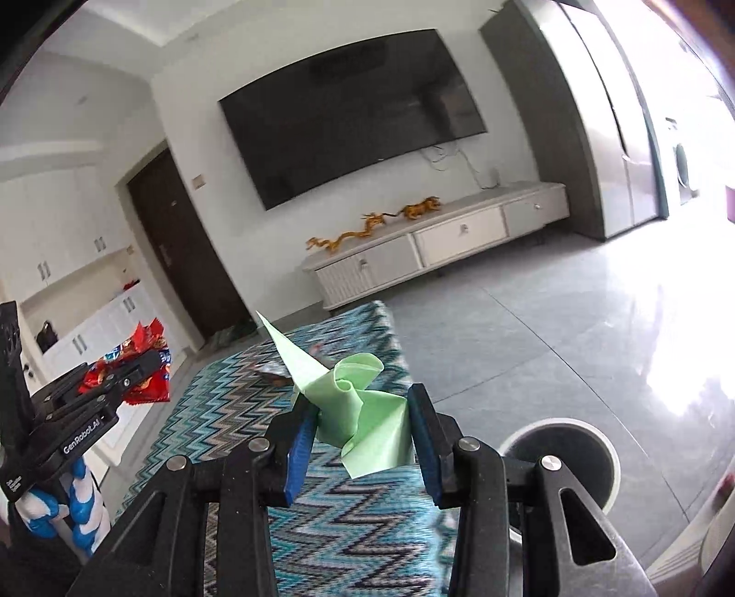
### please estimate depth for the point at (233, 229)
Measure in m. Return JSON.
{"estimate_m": 1.7}

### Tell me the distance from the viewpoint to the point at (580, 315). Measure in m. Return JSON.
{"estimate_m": 0.9}

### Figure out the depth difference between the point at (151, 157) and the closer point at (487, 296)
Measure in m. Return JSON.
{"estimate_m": 0.4}

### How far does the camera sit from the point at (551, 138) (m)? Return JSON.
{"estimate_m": 1.3}

